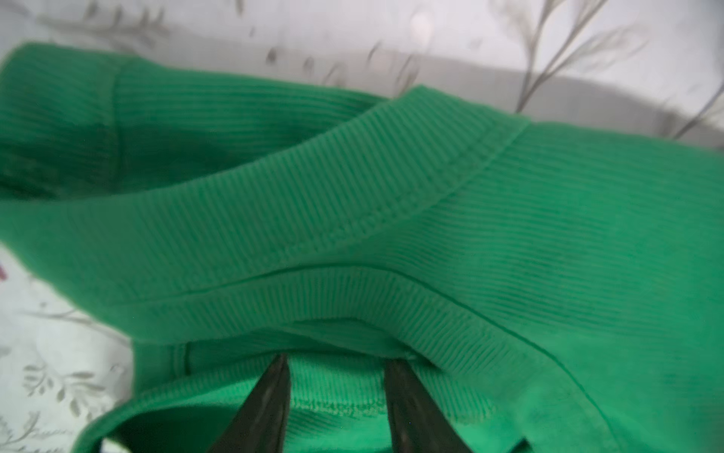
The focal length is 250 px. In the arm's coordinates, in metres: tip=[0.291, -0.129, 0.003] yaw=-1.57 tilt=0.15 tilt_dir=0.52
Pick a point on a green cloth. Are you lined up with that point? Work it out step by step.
Green cloth: pixel (556, 284)
Going straight down, the gripper lands at: (339, 360)
Gap right in the image ≈ 0.065 m
Gap up in the image ≈ 0.039 m
Image right, in the arm's axes = (cos(yaw), sin(yaw)) = (cos(-1.57), sin(-1.57)) = (0.001, -1.000)
Image up, in the arm's axes = (-sin(yaw), cos(yaw)) = (1.000, 0.001)
Move = gap right × image right + gap up × image up = 0.065 × (0.001, -1.000) + 0.039 × (1.000, 0.001) = (0.039, -0.065) m
New position = tip + move = (0.291, -0.129) + (0.039, -0.065) = (0.330, -0.194) m
Length of the move = √(0.039² + (-0.065)²) = 0.076 m
Lined up (within 0.02 m)? 0.076 ≥ 0.02, so no
